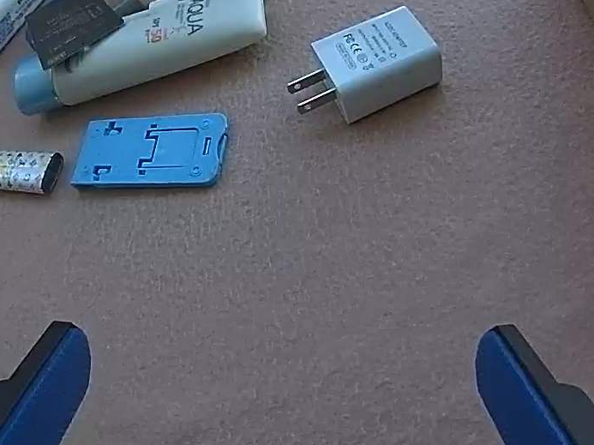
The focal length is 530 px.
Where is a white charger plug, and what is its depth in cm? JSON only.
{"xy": [385, 57], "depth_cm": 20.6}
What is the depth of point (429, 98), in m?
0.22
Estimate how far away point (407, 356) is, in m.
0.17
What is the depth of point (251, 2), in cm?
25.2
